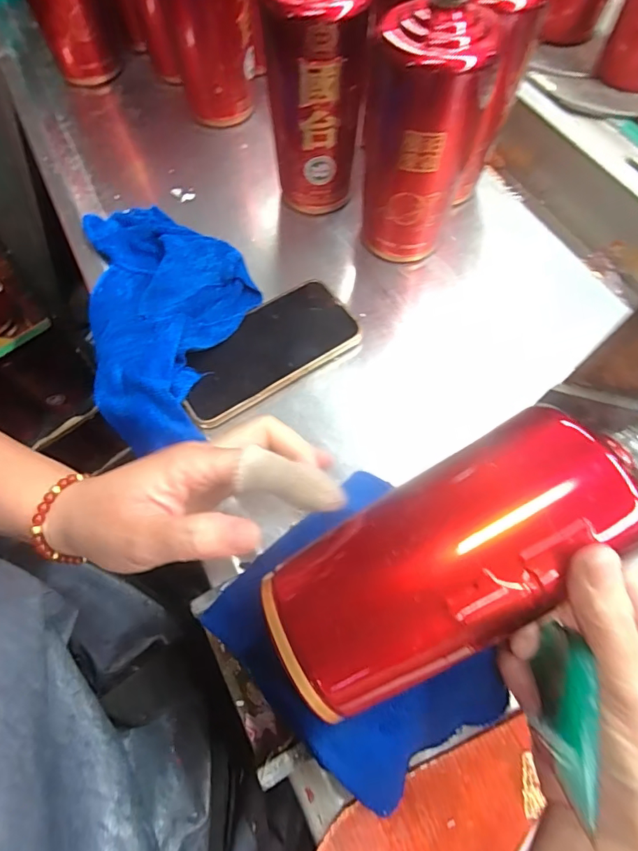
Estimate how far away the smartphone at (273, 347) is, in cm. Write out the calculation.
Opposite edges: (184, 404), (347, 309)
Physical span across the view ≈ 15.8 cm
Span in the image = √((347 − 184)² + (404 − 309)²) = 189 px
Focal length ≈ 450 px
Depth = focal length × physical span / span in the image = 450 × 15.8 / 189 = 37.6 cm
